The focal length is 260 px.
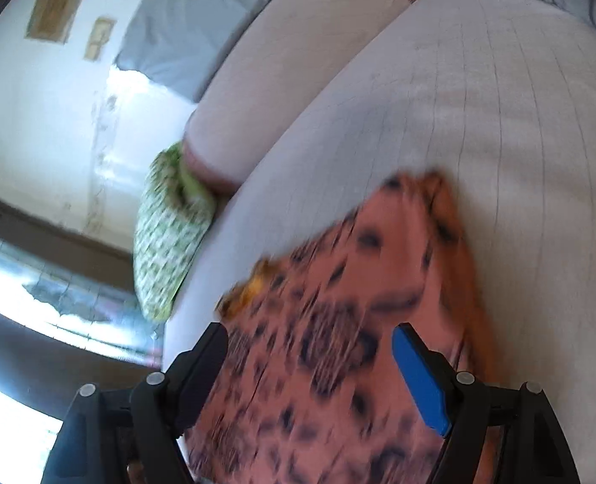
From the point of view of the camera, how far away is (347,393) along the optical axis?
165mm

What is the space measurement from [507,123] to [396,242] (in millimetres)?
141

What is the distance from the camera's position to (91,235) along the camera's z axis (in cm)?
116.1

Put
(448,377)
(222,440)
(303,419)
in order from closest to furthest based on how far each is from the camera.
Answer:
(448,377), (303,419), (222,440)

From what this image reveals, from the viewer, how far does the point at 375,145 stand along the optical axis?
28.1 cm

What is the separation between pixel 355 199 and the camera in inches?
11.04

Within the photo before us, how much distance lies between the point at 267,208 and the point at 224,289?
0.599 ft

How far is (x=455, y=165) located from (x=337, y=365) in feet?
0.614

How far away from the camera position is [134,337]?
1089mm

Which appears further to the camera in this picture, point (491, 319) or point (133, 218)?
point (133, 218)

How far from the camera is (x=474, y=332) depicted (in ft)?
0.373

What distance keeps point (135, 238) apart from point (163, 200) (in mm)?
239

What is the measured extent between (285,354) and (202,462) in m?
0.287

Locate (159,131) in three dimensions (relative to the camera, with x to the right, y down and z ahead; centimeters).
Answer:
(-55.0, -44.3, 87.7)

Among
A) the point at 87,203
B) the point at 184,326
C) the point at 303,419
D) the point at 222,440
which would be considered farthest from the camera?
the point at 87,203

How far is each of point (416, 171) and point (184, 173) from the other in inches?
28.85

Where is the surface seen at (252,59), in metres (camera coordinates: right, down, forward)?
(-0.109, -0.423, 0.500)

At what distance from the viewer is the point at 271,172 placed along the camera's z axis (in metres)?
0.512

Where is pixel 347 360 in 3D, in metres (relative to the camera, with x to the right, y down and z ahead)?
(0.036, 0.087, 0.179)

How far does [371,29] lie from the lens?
396 millimetres

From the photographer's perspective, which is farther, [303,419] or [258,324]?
[258,324]

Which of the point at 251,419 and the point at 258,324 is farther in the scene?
the point at 258,324

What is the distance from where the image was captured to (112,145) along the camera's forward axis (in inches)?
34.53
